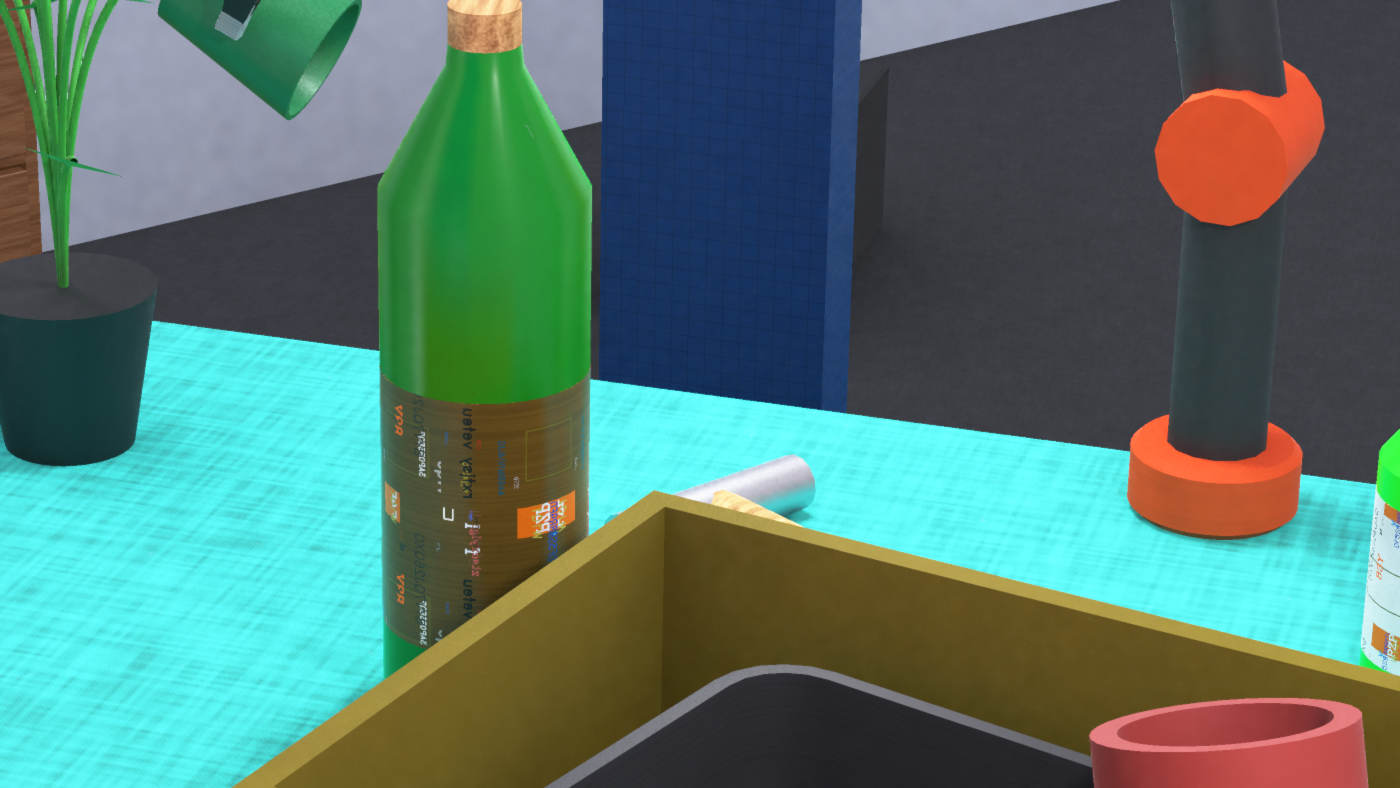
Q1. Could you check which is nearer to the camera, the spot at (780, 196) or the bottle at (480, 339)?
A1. The bottle at (480, 339).

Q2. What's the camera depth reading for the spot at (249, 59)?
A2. 2.0 m.

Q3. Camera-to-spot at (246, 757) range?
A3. 1.6 m.

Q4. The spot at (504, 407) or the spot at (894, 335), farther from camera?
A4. The spot at (894, 335).

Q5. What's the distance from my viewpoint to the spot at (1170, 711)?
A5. 1.4 m.

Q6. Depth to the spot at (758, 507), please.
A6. 1.8 m.

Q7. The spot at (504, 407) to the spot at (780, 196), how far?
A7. 1.9 m.

